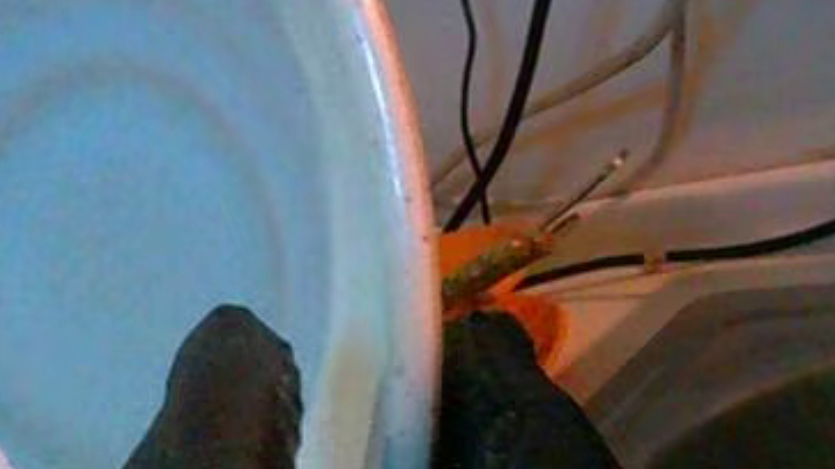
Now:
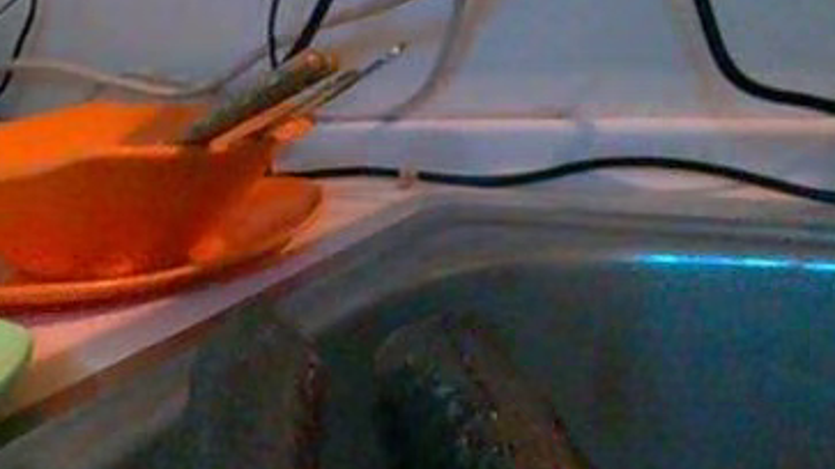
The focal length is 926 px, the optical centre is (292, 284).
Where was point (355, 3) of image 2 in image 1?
[556, 87]
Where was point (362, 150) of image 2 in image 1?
[593, 236]
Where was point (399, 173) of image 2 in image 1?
[643, 258]
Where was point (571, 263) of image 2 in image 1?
out of view
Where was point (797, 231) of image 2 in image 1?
out of view
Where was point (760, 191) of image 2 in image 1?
out of view
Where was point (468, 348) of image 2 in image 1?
on the gripper
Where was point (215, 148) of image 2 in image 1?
hidden
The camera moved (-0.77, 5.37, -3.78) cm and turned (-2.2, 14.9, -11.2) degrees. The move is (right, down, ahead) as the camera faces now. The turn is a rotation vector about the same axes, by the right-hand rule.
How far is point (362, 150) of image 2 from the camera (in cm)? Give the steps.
Same point in image 1: (593, 236)
Lens distortion: small
Without the rotation = (593, 236) rotated by (2.2, -14.9, 11.2) degrees = (351, 237)
Disparity in y = 237 - 150 = 87 px
Pixels from centre = 237 - 284 = -47 px
Depth = (focal length * move down - pixels from centre * move ahead) / disparity = (926 * 5.37 - (-47) * (-3.78)) / 87 = (4972.62 - 177.66) / 87 = 4794.96 / 87 = 55.1 cm
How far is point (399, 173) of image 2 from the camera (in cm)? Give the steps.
Same point in image 1: (643, 258)
Lens distortion: small
Without the rotation = (643, 258) rotated by (2.2, -14.9, 11.2) degrees = (390, 267)
Disparity in y = 267 - 173 = 94 px
Pixels from centre = 267 - 284 = -17 px
Depth = (focal length * move down - pixels from centre * move ahead) / disparity = (926 * 5.37 - (-17) * (-3.78)) / 94 = (4972.62 - 64.26) / 94 = 4908.36 / 94 = 52.2 cm
